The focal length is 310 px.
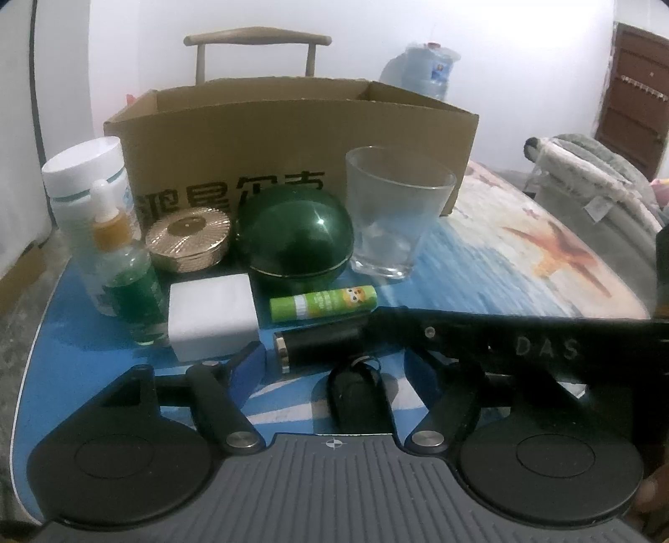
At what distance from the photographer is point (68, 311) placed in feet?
0.55

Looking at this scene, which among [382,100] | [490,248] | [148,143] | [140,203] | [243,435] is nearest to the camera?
[243,435]

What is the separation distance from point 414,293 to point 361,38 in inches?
65.74

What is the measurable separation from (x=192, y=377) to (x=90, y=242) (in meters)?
0.11

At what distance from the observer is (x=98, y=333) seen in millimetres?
160

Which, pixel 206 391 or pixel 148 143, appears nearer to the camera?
pixel 206 391

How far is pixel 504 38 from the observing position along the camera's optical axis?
1339 millimetres

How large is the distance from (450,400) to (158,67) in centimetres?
179.1

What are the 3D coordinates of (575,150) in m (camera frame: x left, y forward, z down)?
(-0.591, 0.547, -0.314)

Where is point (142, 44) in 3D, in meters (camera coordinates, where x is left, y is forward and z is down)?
(0.964, 1.005, -1.178)

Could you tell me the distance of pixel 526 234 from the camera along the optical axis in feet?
1.03

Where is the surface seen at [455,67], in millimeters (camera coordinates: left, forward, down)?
(-730, 1461, -1274)

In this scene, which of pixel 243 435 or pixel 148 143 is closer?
pixel 243 435

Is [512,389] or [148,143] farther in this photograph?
[148,143]

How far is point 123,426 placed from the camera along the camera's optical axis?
5.4 cm

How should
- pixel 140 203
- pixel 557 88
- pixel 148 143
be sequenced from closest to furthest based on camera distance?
pixel 148 143, pixel 140 203, pixel 557 88

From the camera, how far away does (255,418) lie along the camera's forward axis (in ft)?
0.46

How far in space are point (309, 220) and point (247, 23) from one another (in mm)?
1597

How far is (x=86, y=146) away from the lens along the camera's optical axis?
0.410 feet

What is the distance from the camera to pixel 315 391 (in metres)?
0.15

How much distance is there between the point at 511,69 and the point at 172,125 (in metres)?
2.28

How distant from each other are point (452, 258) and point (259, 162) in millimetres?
178

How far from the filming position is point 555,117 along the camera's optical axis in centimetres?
180.6
